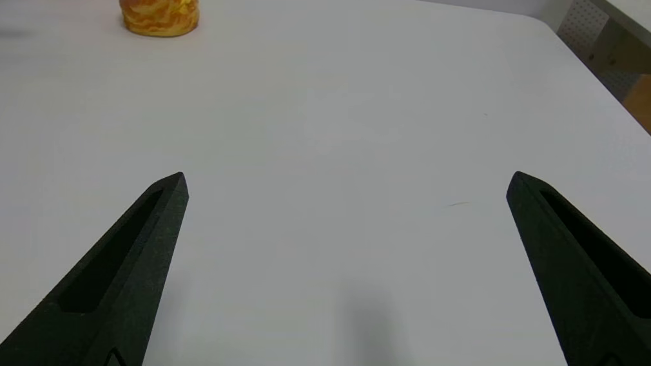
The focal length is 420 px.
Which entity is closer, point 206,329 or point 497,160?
point 206,329

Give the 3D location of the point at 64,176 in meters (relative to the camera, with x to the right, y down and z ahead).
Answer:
(-0.163, -0.004, 0.253)

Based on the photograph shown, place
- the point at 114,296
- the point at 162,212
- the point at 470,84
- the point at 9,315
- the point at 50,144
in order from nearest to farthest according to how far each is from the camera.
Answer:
the point at 114,296 → the point at 162,212 → the point at 9,315 → the point at 50,144 → the point at 470,84

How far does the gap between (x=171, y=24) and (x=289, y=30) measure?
0.127 metres

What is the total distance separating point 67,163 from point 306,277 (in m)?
0.172

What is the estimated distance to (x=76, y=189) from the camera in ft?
0.808

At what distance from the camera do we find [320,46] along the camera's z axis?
0.448m

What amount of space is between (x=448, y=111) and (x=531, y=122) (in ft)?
0.253

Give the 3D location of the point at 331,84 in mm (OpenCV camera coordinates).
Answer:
(5, -89, 387)

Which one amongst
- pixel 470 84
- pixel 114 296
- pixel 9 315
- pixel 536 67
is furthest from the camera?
pixel 536 67

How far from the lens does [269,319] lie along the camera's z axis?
0.200m

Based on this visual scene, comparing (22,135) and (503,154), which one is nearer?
(22,135)

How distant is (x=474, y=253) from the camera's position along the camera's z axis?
0.829ft

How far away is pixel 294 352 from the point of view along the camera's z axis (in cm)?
18.9

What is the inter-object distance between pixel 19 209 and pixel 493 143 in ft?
1.106

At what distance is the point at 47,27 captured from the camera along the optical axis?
0.400 meters

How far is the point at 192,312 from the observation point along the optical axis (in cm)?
19.6

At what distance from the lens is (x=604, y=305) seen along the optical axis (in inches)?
3.03

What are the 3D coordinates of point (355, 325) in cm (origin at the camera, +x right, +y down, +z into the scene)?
(1.5, 7.0, 20.4)

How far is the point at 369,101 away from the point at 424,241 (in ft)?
0.532

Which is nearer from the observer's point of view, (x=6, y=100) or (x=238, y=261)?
(x=238, y=261)

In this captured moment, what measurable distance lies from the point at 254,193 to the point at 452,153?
0.160 meters

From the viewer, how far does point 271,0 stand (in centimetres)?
53.2
